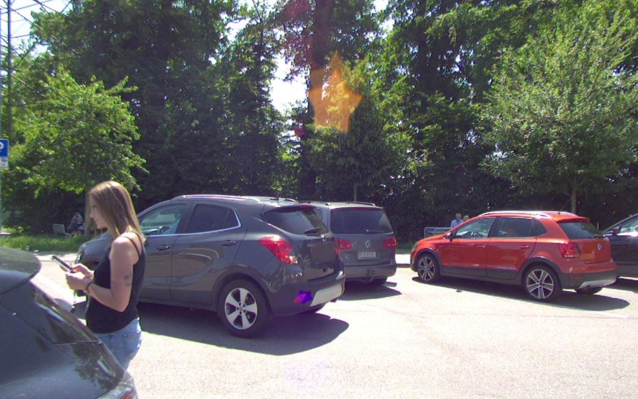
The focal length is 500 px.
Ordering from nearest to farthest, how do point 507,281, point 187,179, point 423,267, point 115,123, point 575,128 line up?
point 507,281 → point 423,267 → point 575,128 → point 115,123 → point 187,179

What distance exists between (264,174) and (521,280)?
65.0 ft

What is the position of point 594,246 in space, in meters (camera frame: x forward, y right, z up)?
(8.28, 4.47, -0.73)

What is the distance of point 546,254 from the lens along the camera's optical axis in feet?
27.3

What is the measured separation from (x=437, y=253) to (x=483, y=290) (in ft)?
4.05

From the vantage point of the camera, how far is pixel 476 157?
81.5 feet

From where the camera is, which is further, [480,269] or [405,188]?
[405,188]

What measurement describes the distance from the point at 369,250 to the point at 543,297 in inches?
116

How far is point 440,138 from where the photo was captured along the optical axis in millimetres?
25383

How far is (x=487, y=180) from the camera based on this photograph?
939 inches

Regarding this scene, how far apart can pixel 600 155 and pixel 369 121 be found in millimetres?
7638

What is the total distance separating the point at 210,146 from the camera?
2734cm

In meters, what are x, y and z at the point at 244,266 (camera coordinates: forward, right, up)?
(5.73, -0.86, -0.75)

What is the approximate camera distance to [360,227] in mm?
9276

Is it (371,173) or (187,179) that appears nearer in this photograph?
(371,173)

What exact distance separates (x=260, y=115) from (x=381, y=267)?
1855cm

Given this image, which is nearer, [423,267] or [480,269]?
[480,269]

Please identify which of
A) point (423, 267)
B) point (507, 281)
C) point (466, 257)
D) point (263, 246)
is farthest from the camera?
point (423, 267)

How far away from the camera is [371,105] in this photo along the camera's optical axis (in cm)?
1861

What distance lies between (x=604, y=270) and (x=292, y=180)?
25.3 metres

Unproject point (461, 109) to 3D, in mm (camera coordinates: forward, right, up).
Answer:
(25097, 7029, 4295)

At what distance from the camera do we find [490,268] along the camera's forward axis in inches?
363

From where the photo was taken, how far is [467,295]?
8.79 meters
